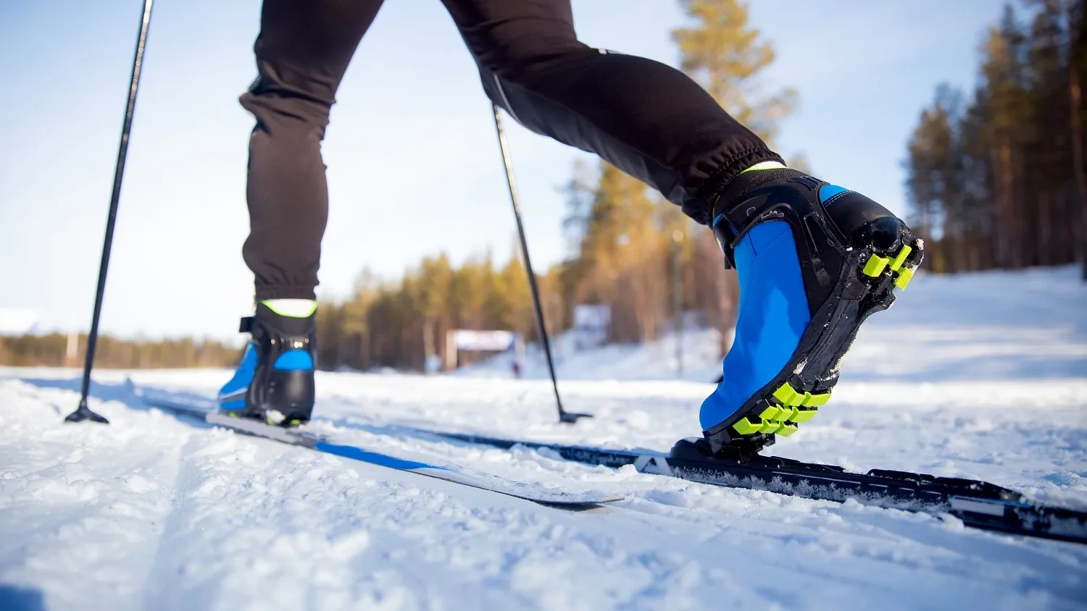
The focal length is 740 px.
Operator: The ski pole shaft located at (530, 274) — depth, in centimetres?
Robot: 141.4 centimetres
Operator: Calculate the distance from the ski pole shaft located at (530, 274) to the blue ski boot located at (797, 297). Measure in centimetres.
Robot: 80.2 centimetres
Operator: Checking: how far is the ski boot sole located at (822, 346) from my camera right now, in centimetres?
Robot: 64.9 centimetres
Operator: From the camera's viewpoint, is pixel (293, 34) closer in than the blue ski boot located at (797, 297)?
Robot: No
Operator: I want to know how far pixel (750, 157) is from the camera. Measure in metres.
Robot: 0.710 metres
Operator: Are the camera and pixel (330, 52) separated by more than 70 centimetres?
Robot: Yes
